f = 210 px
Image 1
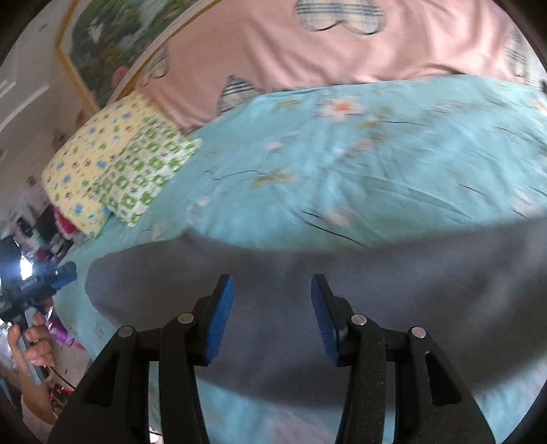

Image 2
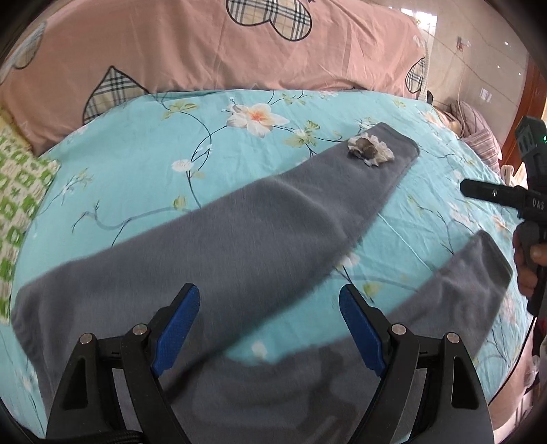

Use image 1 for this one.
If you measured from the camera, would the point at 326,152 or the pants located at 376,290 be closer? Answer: pants located at 376,290
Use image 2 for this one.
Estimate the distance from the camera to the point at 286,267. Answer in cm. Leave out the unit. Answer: 19.3
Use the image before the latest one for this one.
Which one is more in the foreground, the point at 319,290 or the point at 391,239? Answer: point at 319,290
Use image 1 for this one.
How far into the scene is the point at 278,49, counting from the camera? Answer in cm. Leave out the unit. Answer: 37.1
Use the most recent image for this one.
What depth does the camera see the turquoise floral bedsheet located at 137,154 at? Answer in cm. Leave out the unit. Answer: 32.0
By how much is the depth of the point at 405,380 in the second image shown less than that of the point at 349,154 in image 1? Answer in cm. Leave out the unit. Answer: 23.7
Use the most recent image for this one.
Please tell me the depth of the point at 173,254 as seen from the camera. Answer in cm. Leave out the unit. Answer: 19.3
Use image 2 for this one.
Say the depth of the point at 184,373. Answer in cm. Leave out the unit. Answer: 13.5
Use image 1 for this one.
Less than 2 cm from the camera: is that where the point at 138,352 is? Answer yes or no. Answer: No
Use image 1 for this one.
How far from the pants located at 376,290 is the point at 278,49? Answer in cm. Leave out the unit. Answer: 53.2
